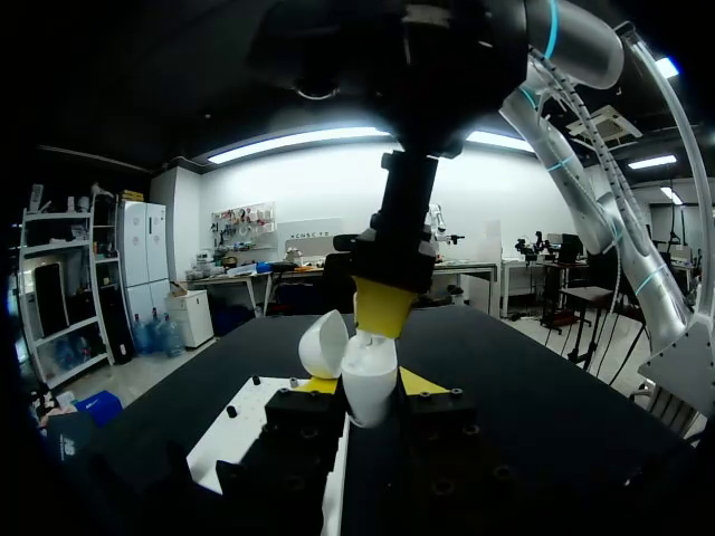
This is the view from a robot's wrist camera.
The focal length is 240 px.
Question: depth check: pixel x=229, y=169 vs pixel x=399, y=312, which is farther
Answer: Pixel x=229, y=169 is the more distant one.

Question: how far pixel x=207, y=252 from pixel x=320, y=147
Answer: Approximately 7.5 ft.

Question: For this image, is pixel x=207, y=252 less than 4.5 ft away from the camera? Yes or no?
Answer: No.

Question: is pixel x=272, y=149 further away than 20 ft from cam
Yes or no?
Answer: No.

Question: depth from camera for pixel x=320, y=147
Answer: Around 9.7 ft.

